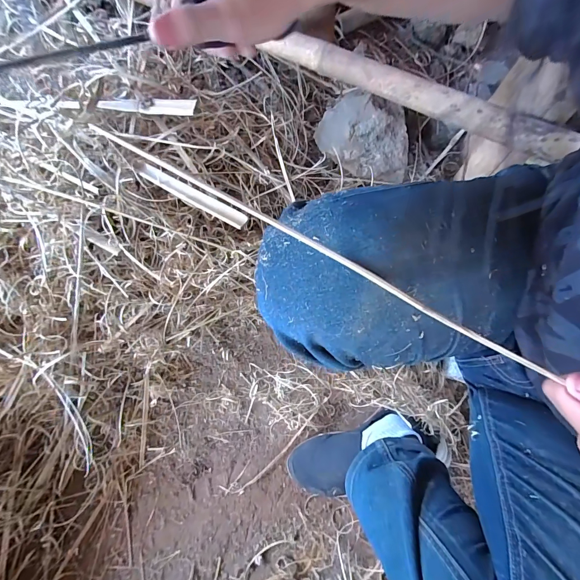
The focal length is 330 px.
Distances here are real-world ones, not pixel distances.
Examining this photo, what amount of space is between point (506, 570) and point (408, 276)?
25.8cm

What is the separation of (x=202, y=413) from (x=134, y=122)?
1.729 ft

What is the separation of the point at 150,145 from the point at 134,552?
0.697 m

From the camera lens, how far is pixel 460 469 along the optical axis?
563mm

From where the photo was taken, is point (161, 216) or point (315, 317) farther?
point (161, 216)

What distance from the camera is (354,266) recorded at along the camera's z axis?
7.87 inches

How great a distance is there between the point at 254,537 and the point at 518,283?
1.902 feet

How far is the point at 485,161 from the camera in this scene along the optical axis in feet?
1.846

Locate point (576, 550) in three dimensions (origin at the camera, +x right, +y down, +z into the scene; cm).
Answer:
(21.7, 19.8, 24.7)

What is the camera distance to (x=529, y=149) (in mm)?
442

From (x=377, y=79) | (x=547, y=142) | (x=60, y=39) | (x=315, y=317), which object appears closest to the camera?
(x=315, y=317)

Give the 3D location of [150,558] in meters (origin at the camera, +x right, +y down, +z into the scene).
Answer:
(-0.240, 0.462, 0.567)

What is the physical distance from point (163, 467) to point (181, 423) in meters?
0.081

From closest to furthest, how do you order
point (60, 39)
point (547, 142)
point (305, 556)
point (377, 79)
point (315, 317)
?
point (315, 317)
point (547, 142)
point (377, 79)
point (305, 556)
point (60, 39)

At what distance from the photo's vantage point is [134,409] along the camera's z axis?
0.613 metres

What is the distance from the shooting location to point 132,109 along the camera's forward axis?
0.547 m

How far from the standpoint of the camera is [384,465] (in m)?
0.437

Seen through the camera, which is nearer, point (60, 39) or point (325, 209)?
point (325, 209)

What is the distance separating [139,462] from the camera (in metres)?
0.608

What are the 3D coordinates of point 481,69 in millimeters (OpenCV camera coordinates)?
(413, -476, 713)

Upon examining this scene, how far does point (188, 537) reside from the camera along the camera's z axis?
57.5 centimetres

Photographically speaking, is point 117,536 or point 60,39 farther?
point 60,39
